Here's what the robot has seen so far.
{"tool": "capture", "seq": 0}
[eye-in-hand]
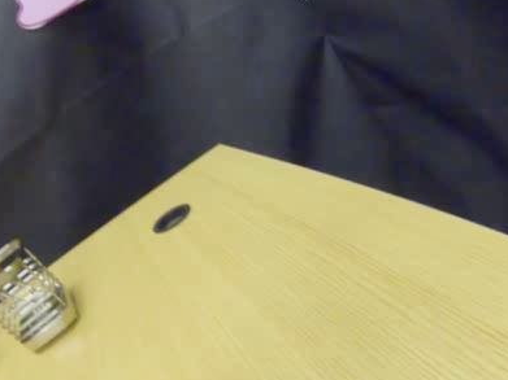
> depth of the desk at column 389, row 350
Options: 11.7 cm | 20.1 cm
20.1 cm
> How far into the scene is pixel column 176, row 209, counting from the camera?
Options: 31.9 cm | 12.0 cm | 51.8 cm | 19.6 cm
51.8 cm
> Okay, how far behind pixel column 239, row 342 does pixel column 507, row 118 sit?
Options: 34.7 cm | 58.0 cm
34.7 cm
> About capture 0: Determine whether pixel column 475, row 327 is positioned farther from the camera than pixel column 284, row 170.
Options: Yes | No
No
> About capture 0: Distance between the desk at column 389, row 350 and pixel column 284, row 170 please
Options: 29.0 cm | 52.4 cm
29.0 cm
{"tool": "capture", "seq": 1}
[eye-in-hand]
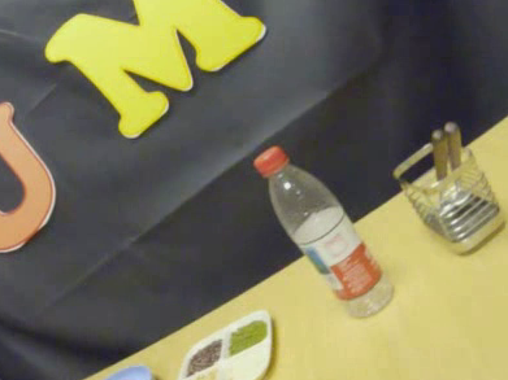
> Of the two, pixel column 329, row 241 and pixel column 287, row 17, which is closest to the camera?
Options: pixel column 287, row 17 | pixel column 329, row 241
pixel column 329, row 241
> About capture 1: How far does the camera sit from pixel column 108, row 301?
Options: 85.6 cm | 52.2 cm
85.6 cm
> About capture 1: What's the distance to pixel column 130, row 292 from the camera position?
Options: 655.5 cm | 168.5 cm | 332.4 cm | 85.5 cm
85.5 cm
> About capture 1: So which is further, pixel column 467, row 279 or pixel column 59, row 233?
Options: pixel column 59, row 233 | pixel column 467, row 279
pixel column 59, row 233
